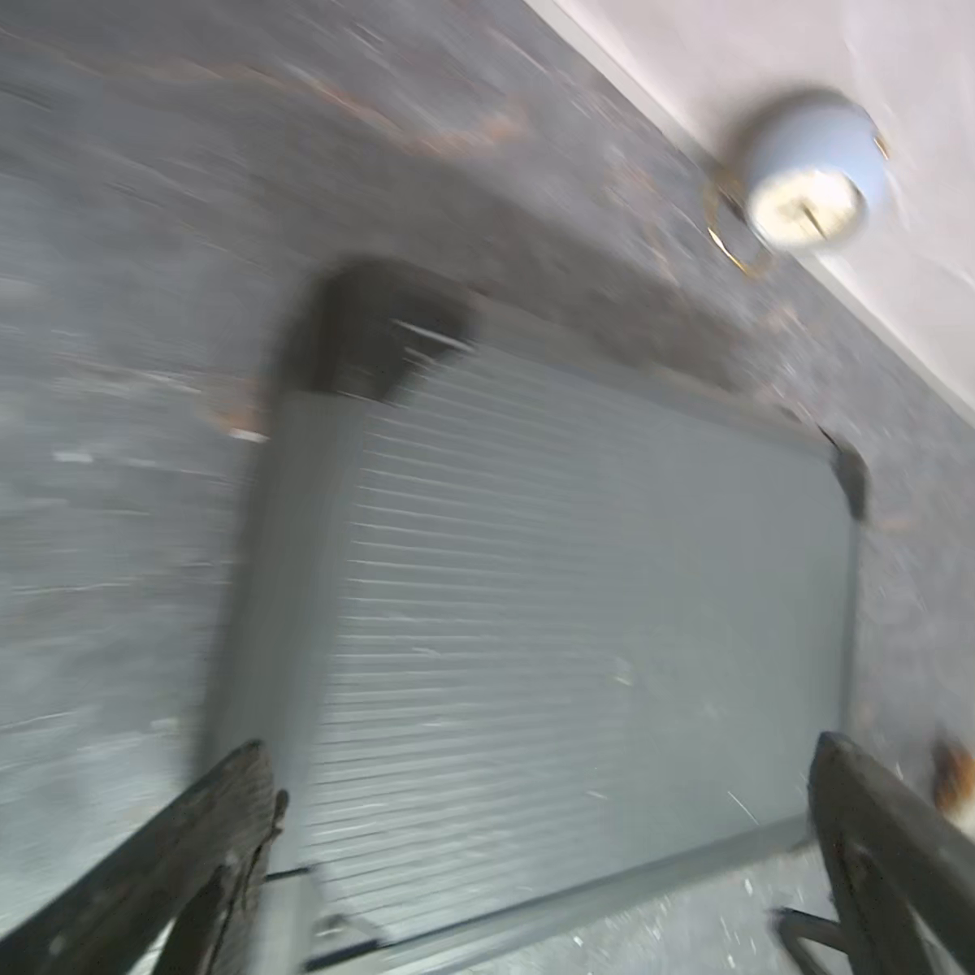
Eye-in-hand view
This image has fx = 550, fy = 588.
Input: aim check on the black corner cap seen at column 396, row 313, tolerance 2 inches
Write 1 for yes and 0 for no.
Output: 0
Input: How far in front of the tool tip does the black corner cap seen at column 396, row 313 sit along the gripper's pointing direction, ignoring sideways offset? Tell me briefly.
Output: 4.9 inches ahead.
